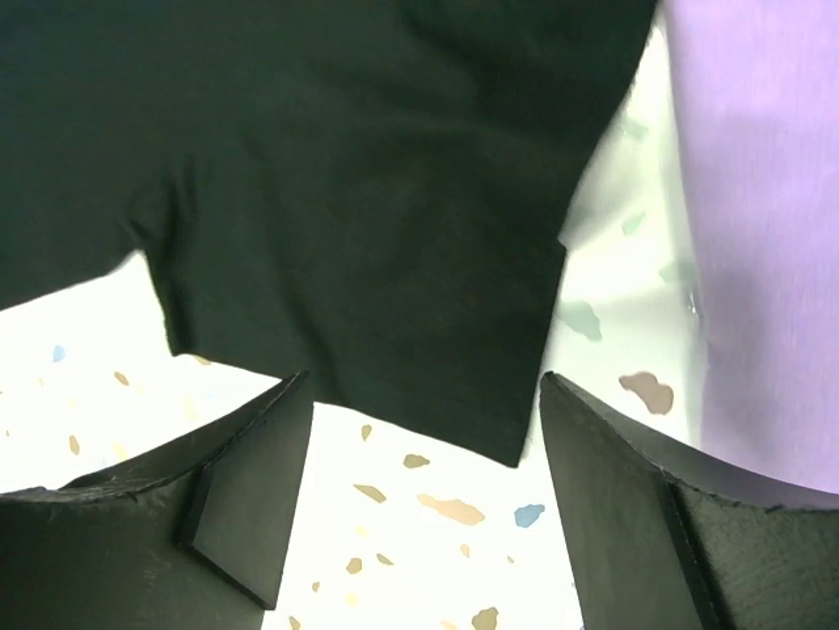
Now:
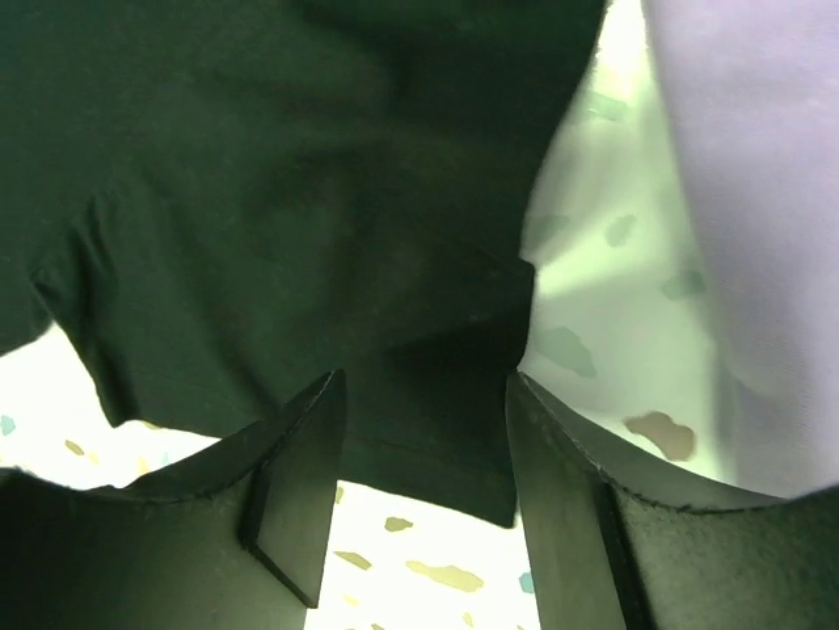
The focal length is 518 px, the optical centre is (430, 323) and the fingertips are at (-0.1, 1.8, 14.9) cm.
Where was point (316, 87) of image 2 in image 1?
[414, 86]
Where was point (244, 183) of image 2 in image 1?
[336, 155]
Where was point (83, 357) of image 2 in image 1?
[157, 291]
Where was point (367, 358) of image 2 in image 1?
[414, 312]
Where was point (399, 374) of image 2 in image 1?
[439, 328]
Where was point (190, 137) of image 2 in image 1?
[295, 113]
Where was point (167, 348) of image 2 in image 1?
[235, 291]
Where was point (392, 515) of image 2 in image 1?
[412, 452]
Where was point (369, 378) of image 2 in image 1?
[412, 330]
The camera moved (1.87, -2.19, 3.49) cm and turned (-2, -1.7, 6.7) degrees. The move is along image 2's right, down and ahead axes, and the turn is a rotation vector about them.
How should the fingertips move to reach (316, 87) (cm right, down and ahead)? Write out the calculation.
Same point in image 1: (414, 86)
Lens distortion: small
With the camera's turn undone = (414, 86) rotated by (2, 1.7, -6.7) degrees = (400, 67)
Parallax in x = 400 - 316 = 84 px
Pixels from centre = 400 - 430 = -30 px
Depth = (focal length · move right - pixels from centre · move ahead) / parallax = (518 · 1.87 - (-30) · 3.49) / 84 = (968.66 - (-104.7)) / 84 = 1073.36 / 84 = 12.8 cm
Right of the camera = (x - centre x) · depth / focal length = (316 - 430) · 12.8 / 518 = -2.8 cm
Down from the camera = (y - centre y) · depth / focal length = (87 - 323) · 12.8 / 518 = -5.8 cm
Offset = (right, down, depth) - fingertips = (-2.8, -5.8, 12.8) - (-0.1, 1.8, 14.9) = (-2.7, -7.6, -2.1) cm
Between the fingers? no
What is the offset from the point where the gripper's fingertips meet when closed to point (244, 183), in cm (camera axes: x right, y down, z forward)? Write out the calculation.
Same point in image 1: (336, 155)
Lens distortion: small
With the camera's turn undone = (336, 155) rotated by (2, 1.7, -6.7) degrees = (331, 147)
Parallax in x = 331 - 244 = 87 px
Pixels from centre = 331 - 430 = -99 px
Depth = (focal length · move right - pixels from centre · move ahead) / parallax = (518 · 1.87 - (-99) · 3.49) / 87 = (968.66 - (-345.51)) / 87 = 1314.17 / 87 = 15.1 cm
Right of the camera = (x - centre x) · depth / focal length = (244 - 430) · 15.1 / 518 = -5.4 cm
Down from the camera = (y - centre y) · depth / focal length = (183 - 323) · 15.1 / 518 = -4.1 cm
Offset = (right, down, depth) - fingertips = (-5.4, -4.1, 15.1) - (-0.1, 1.8, 14.9) = (-5.3, -5.9, 0.2) cm
Between the fingers? no
